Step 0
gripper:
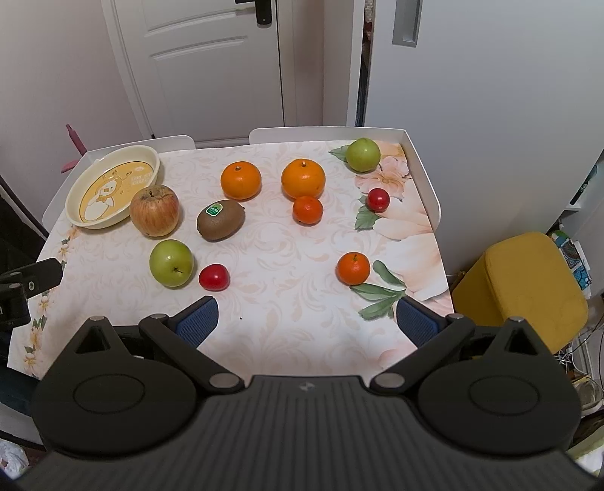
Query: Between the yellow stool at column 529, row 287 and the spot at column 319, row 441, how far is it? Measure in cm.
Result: 89.1 cm
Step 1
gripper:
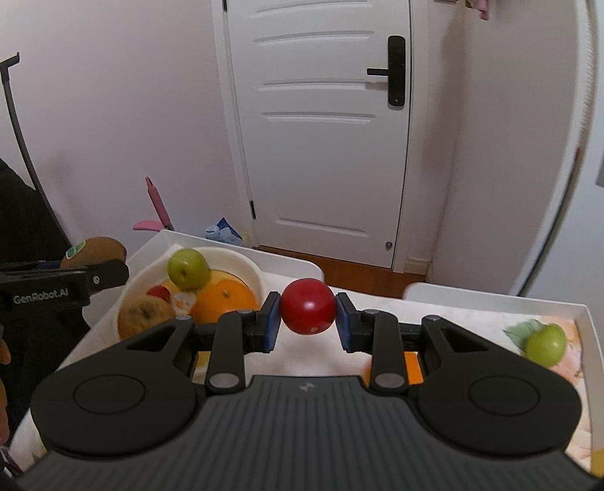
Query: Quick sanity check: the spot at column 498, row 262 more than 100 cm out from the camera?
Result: no
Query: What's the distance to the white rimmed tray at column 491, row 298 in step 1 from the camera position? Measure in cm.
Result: 27.6 cm
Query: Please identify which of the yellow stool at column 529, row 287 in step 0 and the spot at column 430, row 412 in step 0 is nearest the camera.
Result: the spot at column 430, row 412 in step 0
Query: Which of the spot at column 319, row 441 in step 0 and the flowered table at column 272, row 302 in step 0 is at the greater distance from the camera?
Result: the flowered table at column 272, row 302 in step 0
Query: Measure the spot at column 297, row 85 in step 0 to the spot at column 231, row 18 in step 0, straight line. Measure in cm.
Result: 45.5 cm
